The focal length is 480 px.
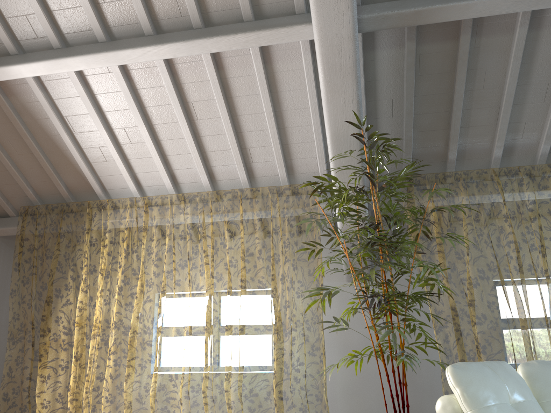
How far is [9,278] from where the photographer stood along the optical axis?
6057 millimetres

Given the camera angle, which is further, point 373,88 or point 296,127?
point 296,127

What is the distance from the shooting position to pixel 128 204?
41.0 ft

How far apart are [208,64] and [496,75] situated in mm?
2499

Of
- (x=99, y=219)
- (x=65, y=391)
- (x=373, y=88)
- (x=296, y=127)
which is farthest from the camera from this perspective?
(x=99, y=219)

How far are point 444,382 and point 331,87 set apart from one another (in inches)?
301

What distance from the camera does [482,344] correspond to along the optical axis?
9249mm

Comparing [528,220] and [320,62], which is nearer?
[320,62]

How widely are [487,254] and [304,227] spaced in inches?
175

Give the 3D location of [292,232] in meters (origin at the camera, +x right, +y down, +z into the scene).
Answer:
(0.46, 0.67, 12.48)

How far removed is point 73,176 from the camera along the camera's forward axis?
537 centimetres

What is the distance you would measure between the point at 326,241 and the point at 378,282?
79.9 inches

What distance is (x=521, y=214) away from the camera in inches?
346

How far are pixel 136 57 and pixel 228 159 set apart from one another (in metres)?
1.47

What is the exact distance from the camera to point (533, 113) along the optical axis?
4.37 metres

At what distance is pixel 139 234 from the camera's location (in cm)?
1441

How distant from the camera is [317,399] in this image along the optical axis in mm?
11016

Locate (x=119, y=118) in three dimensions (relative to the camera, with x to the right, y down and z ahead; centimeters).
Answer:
(-155, -87, 474)

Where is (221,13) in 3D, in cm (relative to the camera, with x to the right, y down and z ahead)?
(-44, -158, 390)

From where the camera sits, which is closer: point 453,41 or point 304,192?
point 453,41

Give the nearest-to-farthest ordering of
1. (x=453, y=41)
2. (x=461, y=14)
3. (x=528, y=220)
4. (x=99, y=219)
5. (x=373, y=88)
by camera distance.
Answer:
(x=461, y=14) → (x=453, y=41) → (x=373, y=88) → (x=528, y=220) → (x=99, y=219)

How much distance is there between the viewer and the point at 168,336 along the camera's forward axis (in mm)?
13186

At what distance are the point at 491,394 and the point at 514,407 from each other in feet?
0.48
